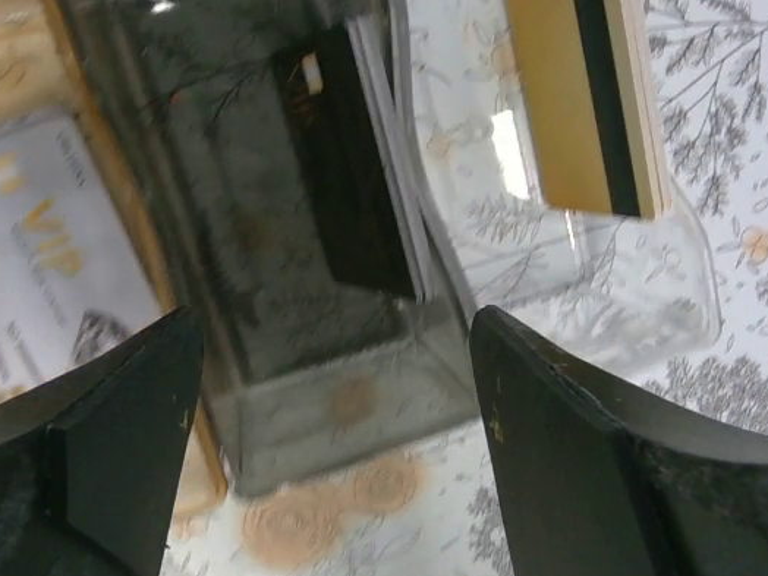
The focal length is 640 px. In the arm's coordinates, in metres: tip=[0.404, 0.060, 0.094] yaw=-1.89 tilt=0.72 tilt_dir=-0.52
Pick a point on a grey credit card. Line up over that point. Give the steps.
Grey credit card: at (6, 186)
Where the gripper would land: (296, 250)
Error right in the picture ≈ -0.096 m
Error up in the picture ≈ 0.026 m
Picture right, in the arm's axes = (cos(yaw), sin(yaw)) = (cos(-1.89), sin(-1.89)) = (-0.314, -0.949)
Picture up, in the arm's axes = (-sin(yaw), cos(yaw)) = (0.949, -0.314)
Move = error right * picture right + error up * picture up = -0.096 * (-0.314, -0.949) + 0.026 * (0.949, -0.314) = (0.055, 0.083) m
Target = tip + move = (0.404, 0.060) + (0.055, 0.083) = (0.459, 0.143) m
Length of the move = sqrt(0.055^2 + 0.083^2) = 0.100 m
Lined up before moving (within 0.02 m)? 0.100 >= 0.02, so no
